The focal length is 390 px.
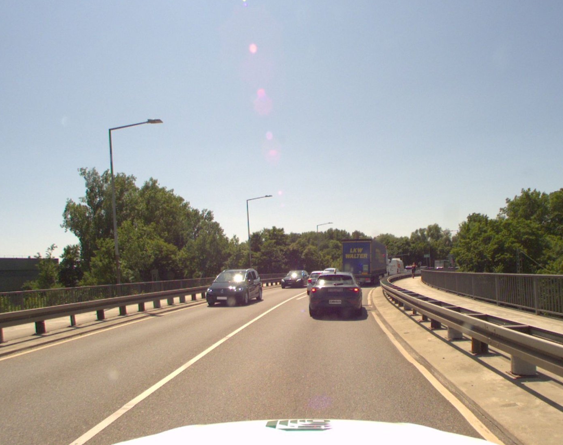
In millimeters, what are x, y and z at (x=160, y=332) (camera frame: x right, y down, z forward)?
(-3215, 2862, 10261)

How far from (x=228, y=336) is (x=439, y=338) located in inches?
187

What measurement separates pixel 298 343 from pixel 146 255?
190 feet

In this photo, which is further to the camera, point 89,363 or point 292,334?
point 292,334

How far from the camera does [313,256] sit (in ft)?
215

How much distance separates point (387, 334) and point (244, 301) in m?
9.88

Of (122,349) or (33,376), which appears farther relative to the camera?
(122,349)

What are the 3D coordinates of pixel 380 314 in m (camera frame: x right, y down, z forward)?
(3.22, 2.97, 12.59)

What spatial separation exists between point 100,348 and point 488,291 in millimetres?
11491

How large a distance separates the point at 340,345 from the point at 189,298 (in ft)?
54.1

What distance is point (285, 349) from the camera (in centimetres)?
736

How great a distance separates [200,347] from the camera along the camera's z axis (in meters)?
7.94

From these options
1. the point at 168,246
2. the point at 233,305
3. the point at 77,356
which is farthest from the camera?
the point at 168,246

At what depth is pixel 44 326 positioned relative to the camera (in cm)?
979

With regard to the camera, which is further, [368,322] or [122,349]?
[368,322]

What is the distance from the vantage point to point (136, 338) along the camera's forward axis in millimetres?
9305

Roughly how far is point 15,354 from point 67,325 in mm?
3950

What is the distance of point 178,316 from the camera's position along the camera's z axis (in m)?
13.9

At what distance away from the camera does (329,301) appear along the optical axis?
11.8 m

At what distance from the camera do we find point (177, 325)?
11.5 metres

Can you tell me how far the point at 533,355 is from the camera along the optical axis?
12.6ft

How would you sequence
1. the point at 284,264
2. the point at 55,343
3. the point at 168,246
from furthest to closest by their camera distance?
the point at 168,246, the point at 284,264, the point at 55,343

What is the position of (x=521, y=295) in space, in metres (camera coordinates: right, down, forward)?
(6.41, 1.92, 10.24)
